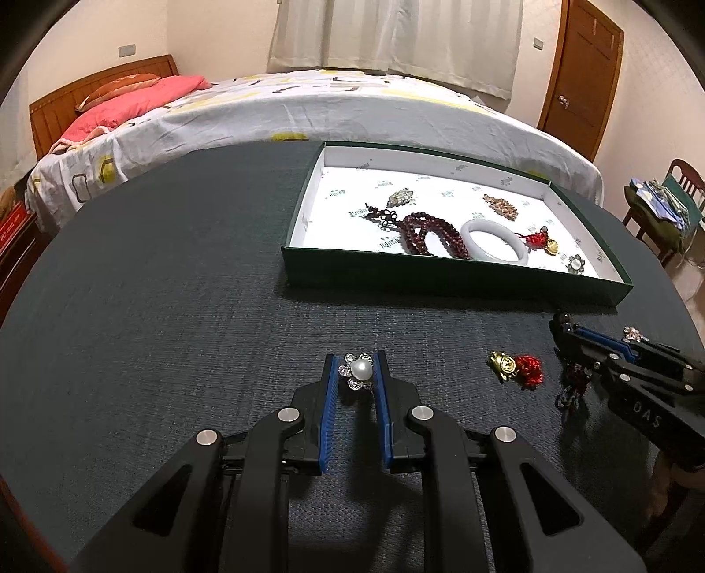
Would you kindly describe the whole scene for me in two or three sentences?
In a bedroom, a black gripper with blue-lined jaws holds a small flower-shaped ornament over a dark, cloth-like surface, while a second gripper reaches in from the right. An open box with a white interior holds a dark red beaded item, a white ring-shaped piece and several small ornaments. Behind it are a bed with pink and orange pillows, pale curtains, a brown wooden door and a chair with things piled on it.

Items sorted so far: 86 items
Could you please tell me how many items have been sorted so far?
So far, 86 items have been sorted.

how far away is the spot at pixel (412,278) from the camera in this shot
Give it in cm. Number only.
16.4

From the viewpoint of this shot, is the point at (176,308) under 10 centimetres away? (Y/N)
N

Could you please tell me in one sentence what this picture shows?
A gripper holds a small flower-shaped ornament with a pearl-like centre above a dark surface, with an open box of jewellery and a bed behind it.

Say which is more distant from the camera: the spot at pixel (189,309) or the spot at pixel (186,362).
spot at pixel (189,309)

does the spot at pixel (290,118) sit closer to the lens than the spot at pixel (194,292) does
(Y/N)
N

